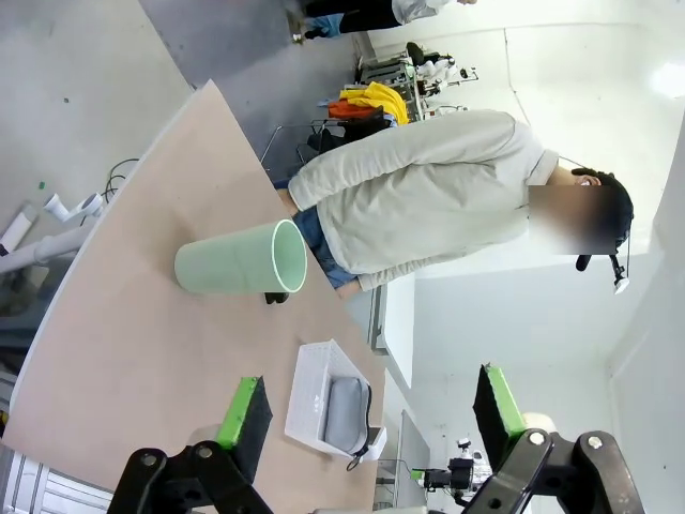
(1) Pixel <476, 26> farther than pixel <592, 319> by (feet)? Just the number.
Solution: 6.2
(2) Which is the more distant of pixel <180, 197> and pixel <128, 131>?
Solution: pixel <128, 131>
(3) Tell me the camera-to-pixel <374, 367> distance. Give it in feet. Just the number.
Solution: 4.3
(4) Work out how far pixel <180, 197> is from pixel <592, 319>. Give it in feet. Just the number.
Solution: 9.8
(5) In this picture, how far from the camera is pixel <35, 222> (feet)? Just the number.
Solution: 3.1
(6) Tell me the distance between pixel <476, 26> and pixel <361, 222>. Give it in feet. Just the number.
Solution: 16.9
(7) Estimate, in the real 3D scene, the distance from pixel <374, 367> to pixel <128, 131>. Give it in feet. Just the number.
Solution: 4.4
